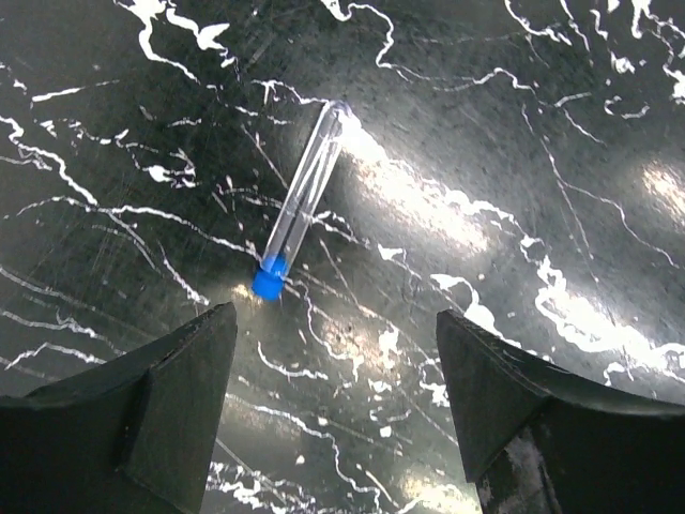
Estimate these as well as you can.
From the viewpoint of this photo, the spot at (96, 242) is 17 centimetres away.
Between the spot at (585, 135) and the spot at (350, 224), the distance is 12 centimetres.
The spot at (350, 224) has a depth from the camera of 19 centimetres.
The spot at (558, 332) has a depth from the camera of 23 centimetres.
